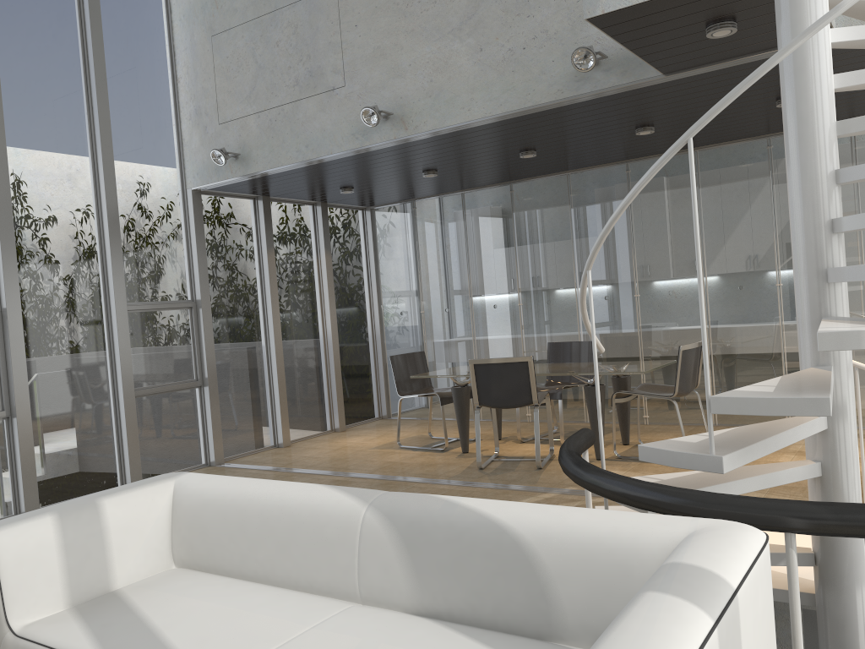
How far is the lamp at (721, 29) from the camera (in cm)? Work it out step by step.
Opposite edges: (705, 32), (737, 26)
Actual span ≈ 16.8 cm
Span in the image = √((737 - 705)² + (32 - 26)²) = 33 px
Focal length ≈ 750 px
Depth = focal length · actual span / span in the image = 750 · 16.8 / 33 = 381.8 cm
